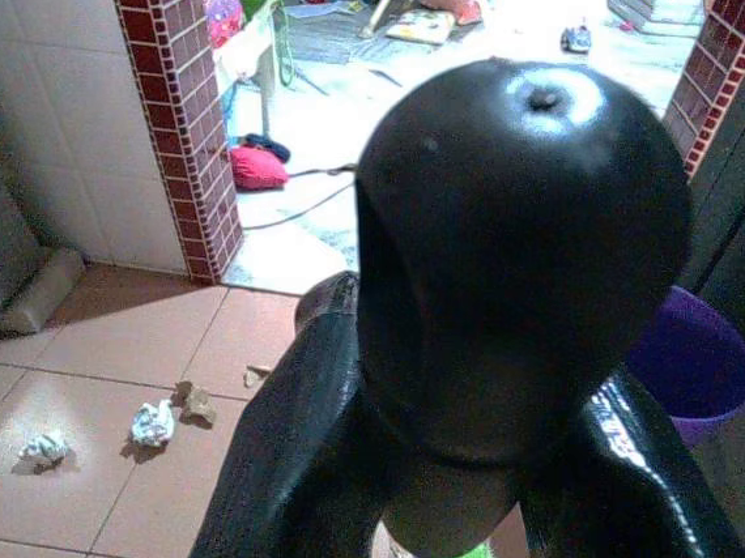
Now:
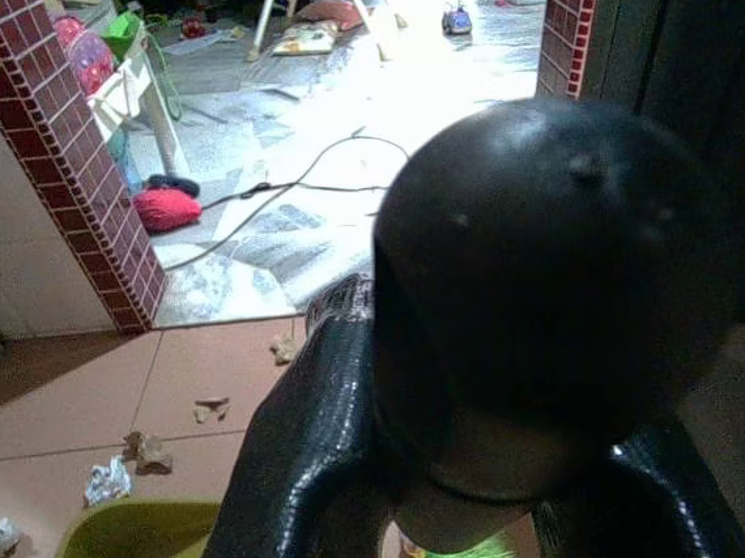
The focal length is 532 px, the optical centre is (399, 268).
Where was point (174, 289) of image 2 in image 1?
[248, 249]
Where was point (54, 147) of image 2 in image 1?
[176, 95]
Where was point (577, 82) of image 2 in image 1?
[705, 141]
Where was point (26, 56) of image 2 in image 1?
[172, 6]
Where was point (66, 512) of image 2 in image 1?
[111, 440]
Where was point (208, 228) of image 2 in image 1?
[291, 196]
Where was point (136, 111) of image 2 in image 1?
[252, 71]
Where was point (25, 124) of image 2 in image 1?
[156, 70]
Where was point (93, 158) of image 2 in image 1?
[206, 112]
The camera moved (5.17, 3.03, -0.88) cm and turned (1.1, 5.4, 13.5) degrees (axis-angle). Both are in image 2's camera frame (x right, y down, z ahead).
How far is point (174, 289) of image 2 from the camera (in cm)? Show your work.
In image 1: (248, 249)
Lens distortion: small
Without the rotation = (248, 249) rotated by (-1.1, -5.4, -13.5) degrees = (194, 302)
Shift in x = 194 − 174 = 20 px
Pixels from centre = 194 − 399 = -205 px
Depth = (focal length × move right − pixels from centre × move ahead) / shift = (532 × 5.17 − (-205) × (-0.88)) / 20 = (2750.44 − 180.4) / 20 = 2570.04 / 20 = 128.5 cm
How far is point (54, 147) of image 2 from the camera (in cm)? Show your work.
In image 1: (176, 95)
Lens distortion: small
Without the rotation = (176, 95) rotated by (-1.1, -5.4, -13.5) degrees = (81, 163)
Shift in x = 81 − 54 = 27 px
Pixels from centre = 81 − 399 = -318 px
Depth = (focal length × move right − pixels from centre × move ahead) / shift = (532 × 5.17 − (-318) × (-0.88)) / 27 = (2750.44 − 279.84) / 27 = 2470.6 / 27 = 91.5 cm
